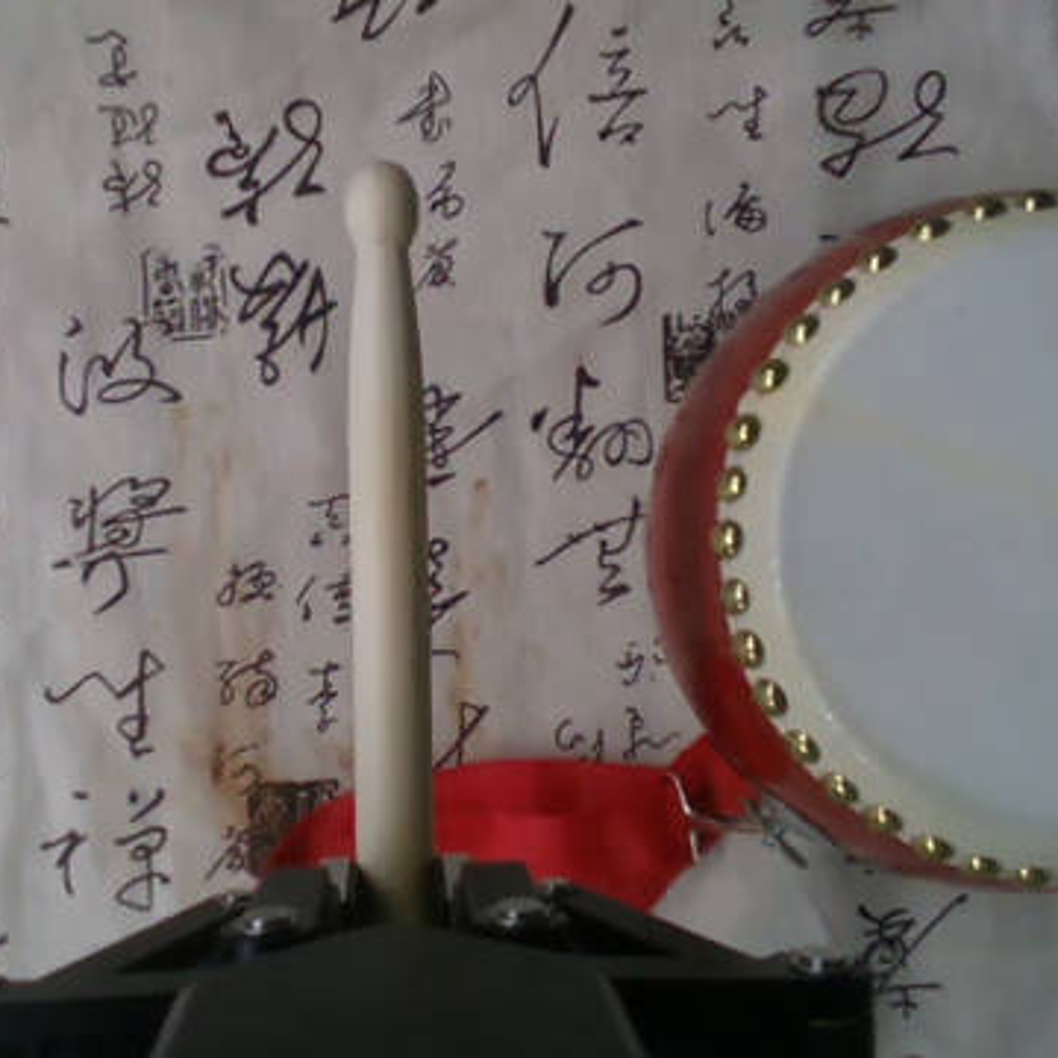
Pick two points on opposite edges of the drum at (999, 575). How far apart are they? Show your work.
Physical size ≈ 16.5 cm
Endpoints: (999, 195), (999, 889)
Size in pixels = 889 − 195 = 694 px
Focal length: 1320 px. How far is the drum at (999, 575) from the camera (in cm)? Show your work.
Distance from the camera = focal length × physical size / size in pixels = 1320 × 16.5 / 694 = 31.4 cm
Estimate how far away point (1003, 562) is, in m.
0.307
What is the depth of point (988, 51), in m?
0.417
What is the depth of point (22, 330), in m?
0.437
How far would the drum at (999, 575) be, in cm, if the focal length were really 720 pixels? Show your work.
Distance from the camera = focal length × physical size / size in pixels = 720 × 16.5 / 694 = 17.1 cm
